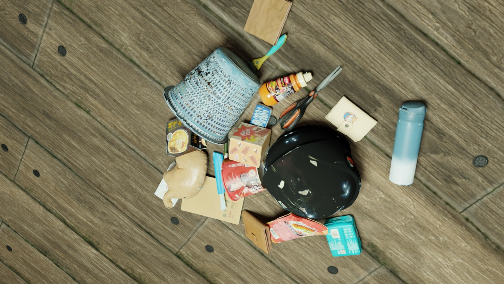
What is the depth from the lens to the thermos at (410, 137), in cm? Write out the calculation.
Edges: (414, 100), (398, 184)
Physical size across the view ~ 22.3 cm
Size in the image = sqrt((414 - 398)**2 + (184 - 100)**2) = 86 px
Focal length ~ 360 px
Depth = focal length * physical size / size in the image = 360 * 22.3 / 86 = 93.3 cm
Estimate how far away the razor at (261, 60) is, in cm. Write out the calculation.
Edges: (286, 33), (252, 68)
Physical size across the view ~ 13.0 cm
Size in the image = sqrt((286 - 252)**2 + (68 - 33)**2) = 49 px
Depth = focal length * physical size / size in the image = 360 * 13.0 / 49 = 95.5 cm
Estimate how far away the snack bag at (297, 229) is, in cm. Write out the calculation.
Edges: (270, 236), (326, 226)
Physical size across the view ~ 17.3 cm
Size in the image = sqrt((326 - 270)**2 + (236 - 226)**2) = 57 px
Depth = focal length * physical size / size in the image = 360 * 17.3 / 57 = 109.3 cm
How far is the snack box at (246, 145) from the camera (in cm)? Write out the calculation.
Edges: (255, 125), (243, 163)
Physical size across the view ~ 11.6 cm
Size in the image = sqrt((255 - 243)**2 + (163 - 125)**2) = 40 px
Depth = focal length * physical size / size in the image = 360 * 11.6 / 40 = 104.4 cm
